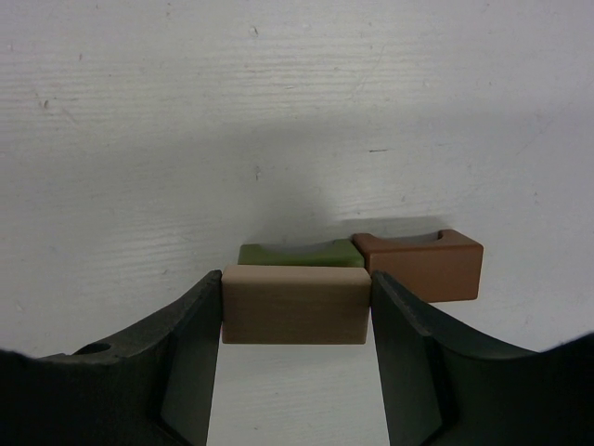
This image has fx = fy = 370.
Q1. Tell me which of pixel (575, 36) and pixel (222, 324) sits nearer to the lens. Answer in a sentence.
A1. Pixel (222, 324) is nearer the lens.

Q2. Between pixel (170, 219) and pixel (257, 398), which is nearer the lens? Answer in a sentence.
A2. The closer one is pixel (170, 219).

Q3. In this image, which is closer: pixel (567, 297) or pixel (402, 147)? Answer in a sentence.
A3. The nearer one is pixel (402, 147).

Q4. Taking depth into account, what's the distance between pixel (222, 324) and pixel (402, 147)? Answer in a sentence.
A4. I'd say 0.12 meters.

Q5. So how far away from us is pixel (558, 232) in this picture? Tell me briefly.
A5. Depth: 0.21 meters.

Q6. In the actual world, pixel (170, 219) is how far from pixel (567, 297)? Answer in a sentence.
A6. My estimate is 0.24 meters.

